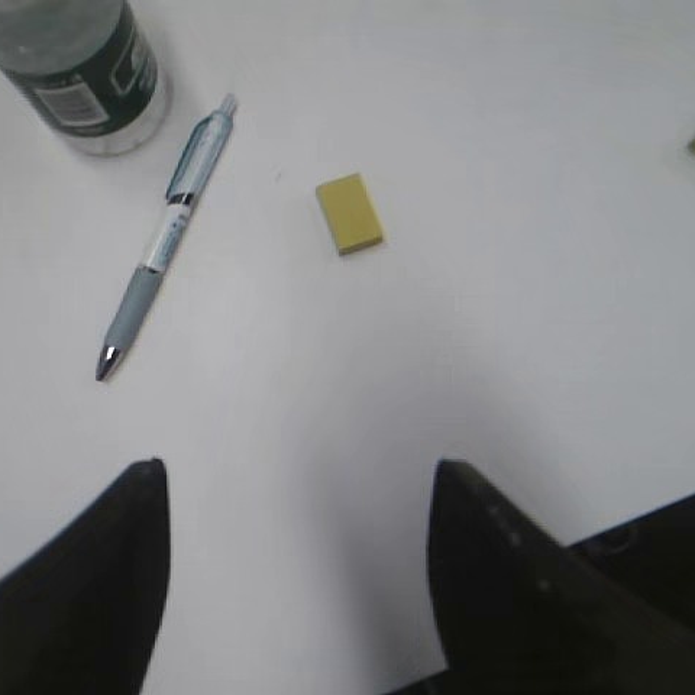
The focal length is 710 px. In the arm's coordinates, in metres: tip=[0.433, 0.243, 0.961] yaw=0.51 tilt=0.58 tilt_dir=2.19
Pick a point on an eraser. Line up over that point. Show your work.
Eraser: at (354, 220)
Where the gripper would land: (316, 486)
Offset right in the image ≈ 0.017 m
Offset up in the image ≈ 0.114 m
Image right, in the arm's axes = (cos(yaw), sin(yaw)) = (cos(0.51), sin(0.51)) = (0.873, 0.488)
Image up, in the arm's axes = (-sin(yaw), cos(yaw)) = (-0.488, 0.873)
Move = offset right × image right + offset up × image up = 0.017 × (0.873, 0.488) + 0.114 × (-0.488, 0.873) = (-0.041, 0.108) m
Target = tip + move = (0.433, 0.243) + (-0.041, 0.108) = (0.392, 0.351) m
Distance to move = √((-0.041)² + 0.108²) = 0.116 m
Lined up to begin with (within 0.02 m)? 0.116 ≥ 0.02, so no
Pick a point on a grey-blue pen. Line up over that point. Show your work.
Grey-blue pen: at (212, 133)
Where the gripper would land: (316, 486)
Offset right in the image ≈ -0.049 m
Offset up in the image ≈ 0.159 m
Image right, in the arm's axes = (cos(yaw), sin(yaw)) = (cos(0.51), sin(0.51)) = (0.873, 0.488)
Image up, in the arm's axes = (-sin(yaw), cos(yaw)) = (-0.488, 0.873)
Move = offset right × image right + offset up × image up = -0.049 × (0.873, 0.488) + 0.159 × (-0.488, 0.873) = (-0.120, 0.115) m
Target = tip + move = (0.433, 0.243) + (-0.120, 0.115) = (0.313, 0.358) m
Distance to move = √((-0.120)² + 0.115²) = 0.166 m
Lined up to begin with (within 0.02 m)? 0.166 ≥ 0.02, so no
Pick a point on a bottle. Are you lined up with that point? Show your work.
Bottle: at (80, 58)
Where the gripper would land: (316, 486)
Offset right in the image ≈ -0.086 m
Offset up in the image ≈ 0.155 m
Image right, in the arm's axes = (cos(yaw), sin(yaw)) = (cos(0.51), sin(0.51)) = (0.873, 0.488)
Image up, in the arm's axes = (-sin(yaw), cos(yaw)) = (-0.488, 0.873)
Move = offset right × image right + offset up × image up = -0.086 × (0.873, 0.488) + 0.155 × (-0.488, 0.873) = (-0.151, 0.093) m
Target = tip + move = (0.433, 0.243) + (-0.151, 0.093) = (0.282, 0.336) m
Distance to move = √((-0.151)² + 0.093²) = 0.177 m
Lined up (within 0.02 m)? 0.177 ≥ 0.02, so no
